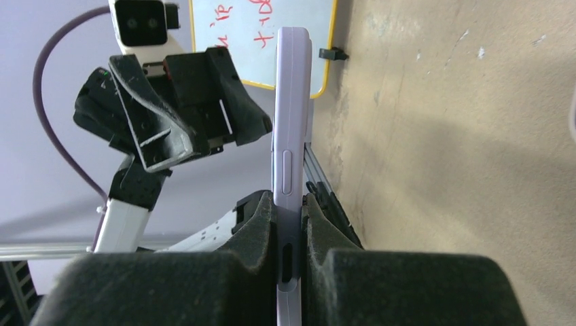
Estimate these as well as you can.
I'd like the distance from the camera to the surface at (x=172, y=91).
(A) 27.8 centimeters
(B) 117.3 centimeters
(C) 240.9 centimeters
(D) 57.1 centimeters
A
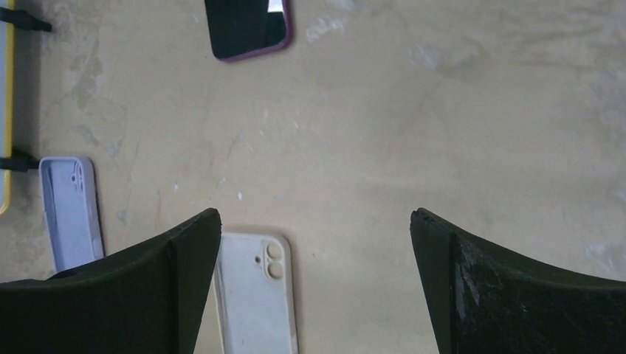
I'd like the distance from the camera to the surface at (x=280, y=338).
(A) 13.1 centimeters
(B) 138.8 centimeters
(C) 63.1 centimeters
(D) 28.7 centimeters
D
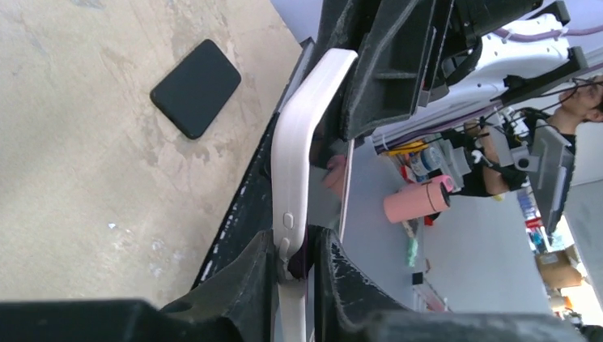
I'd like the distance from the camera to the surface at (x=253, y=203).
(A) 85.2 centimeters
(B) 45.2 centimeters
B
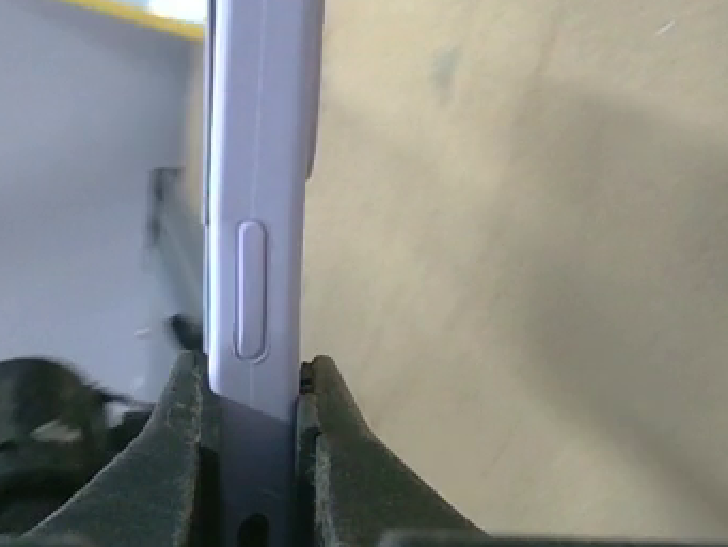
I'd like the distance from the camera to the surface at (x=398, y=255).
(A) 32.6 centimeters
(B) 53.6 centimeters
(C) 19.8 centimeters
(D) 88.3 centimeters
A
